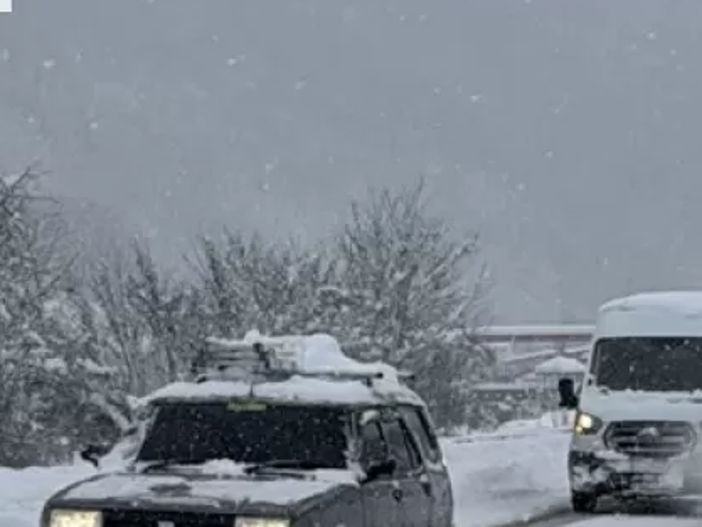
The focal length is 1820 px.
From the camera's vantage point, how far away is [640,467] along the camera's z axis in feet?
78.6

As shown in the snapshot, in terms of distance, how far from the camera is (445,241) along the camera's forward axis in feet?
191

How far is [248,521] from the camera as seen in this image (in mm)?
12146

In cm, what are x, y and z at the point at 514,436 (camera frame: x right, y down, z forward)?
(359, 381, 3973)

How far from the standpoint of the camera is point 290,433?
13.6m

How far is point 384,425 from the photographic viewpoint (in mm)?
14440

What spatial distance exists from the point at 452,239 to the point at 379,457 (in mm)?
44642

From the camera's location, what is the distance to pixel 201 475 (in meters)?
13.2

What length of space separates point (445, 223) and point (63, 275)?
15.7 meters

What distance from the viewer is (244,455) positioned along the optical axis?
44.4ft

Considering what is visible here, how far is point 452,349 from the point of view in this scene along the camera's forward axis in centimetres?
5602

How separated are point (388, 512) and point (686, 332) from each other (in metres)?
12.0

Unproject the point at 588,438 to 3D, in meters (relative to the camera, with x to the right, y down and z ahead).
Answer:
(3.21, 2.37, 24.43)

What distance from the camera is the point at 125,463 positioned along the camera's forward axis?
13.8 meters

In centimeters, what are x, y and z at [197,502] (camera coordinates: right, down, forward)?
(-104, 162, 1228)
